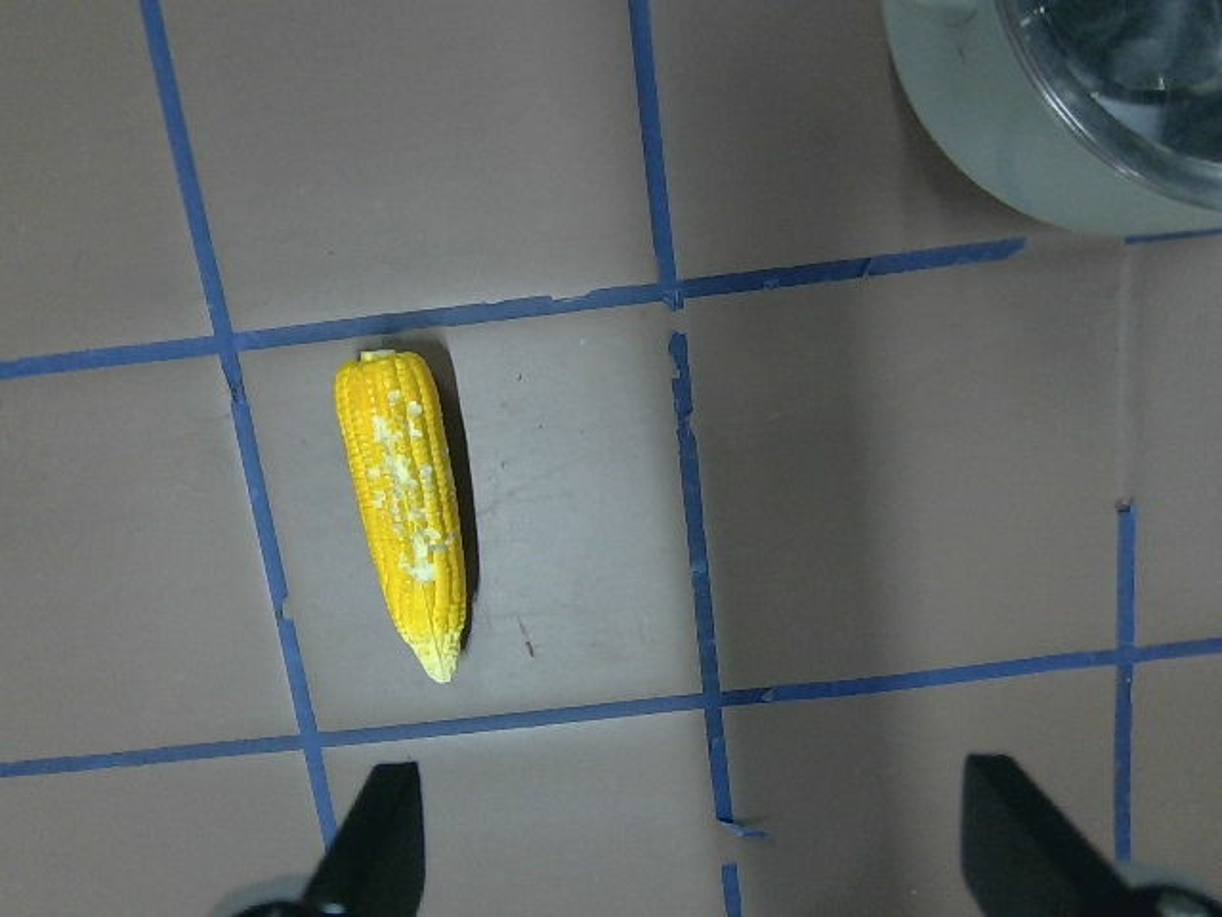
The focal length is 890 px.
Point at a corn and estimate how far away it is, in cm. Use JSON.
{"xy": [388, 409], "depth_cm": 43.1}
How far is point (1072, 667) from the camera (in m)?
0.511
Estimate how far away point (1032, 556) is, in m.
0.496
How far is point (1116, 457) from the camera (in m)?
0.482
